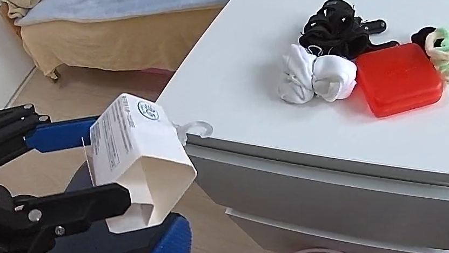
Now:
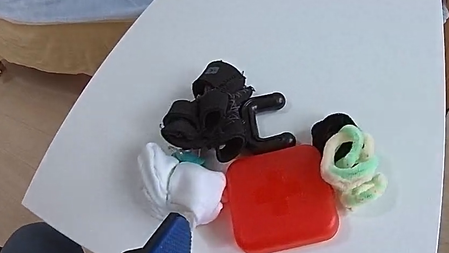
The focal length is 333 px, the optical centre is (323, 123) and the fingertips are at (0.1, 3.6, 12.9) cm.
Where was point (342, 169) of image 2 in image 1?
[442, 48]
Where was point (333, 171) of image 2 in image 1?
[436, 49]
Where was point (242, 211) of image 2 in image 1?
[373, 81]
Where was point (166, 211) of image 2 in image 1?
[309, 91]
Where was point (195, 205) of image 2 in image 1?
[341, 74]
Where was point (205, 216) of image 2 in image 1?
[343, 89]
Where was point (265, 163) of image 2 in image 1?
[383, 54]
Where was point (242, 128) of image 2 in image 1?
[365, 32]
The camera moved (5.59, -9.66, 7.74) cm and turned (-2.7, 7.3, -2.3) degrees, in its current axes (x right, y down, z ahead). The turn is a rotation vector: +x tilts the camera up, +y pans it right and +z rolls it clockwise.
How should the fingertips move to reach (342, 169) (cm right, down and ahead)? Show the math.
Same point in image 1: (442, 48)
Lens distortion: significant, but it mostly cancels in the depth
Without the rotation = (442, 48) rotated by (2.7, -7.3, 2.3) degrees = (400, 38)
Disparity in y = 38 - 169 = -131 px
Pixels from centre = 38 - 123 = -85 px
Depth = (focal length × move down - pixels from centre × move ahead) / disparity = (333 × (-9.66) - (-85) × 7.74) / (-131) = (-3216.78 - (-657.9)) / (-131) = -2558.88 / (-131) = 19.5 cm
Right of the camera = (x - centre x) × depth / focal length = (342 - 323) × 19.5 / 333 = 1.1 cm
Down from the camera = (y - centre y) × depth / focal length = (169 - 123) × 19.5 / 333 = 2.7 cm
Offset = (right, down, depth) - fingertips = (1.1, 2.7, 19.5) - (0.1, 3.6, 12.9) = (1.0, -0.9, 6.6) cm
Is that point where the fingertips would close? no
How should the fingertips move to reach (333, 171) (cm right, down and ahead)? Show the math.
Same point in image 1: (436, 49)
Lens distortion: small
Without the rotation = (436, 49) rotated by (2.7, -7.3, 2.3) degrees = (394, 39)
Disparity in y = 39 - 171 = -132 px
Pixels from centre = 39 - 123 = -84 px
Depth = (focal length × move down - pixels from centre × move ahead) / disparity = (333 × (-9.66) - (-84) × 7.74) / (-132) = (-3216.78 - (-650.16)) / (-132) = -2566.62 / (-132) = 19.4 cm
Right of the camera = (x - centre x) × depth / focal length = (333 - 323) × 19.4 / 333 = 0.6 cm
Down from the camera = (y - centre y) × depth / focal length = (171 - 123) × 19.4 / 333 = 2.8 cm
Offset = (right, down, depth) - fingertips = (0.6, 2.8, 19.4) - (0.1, 3.6, 12.9) = (0.5, -0.8, 6.5) cm
Is that point where the fingertips would close? no
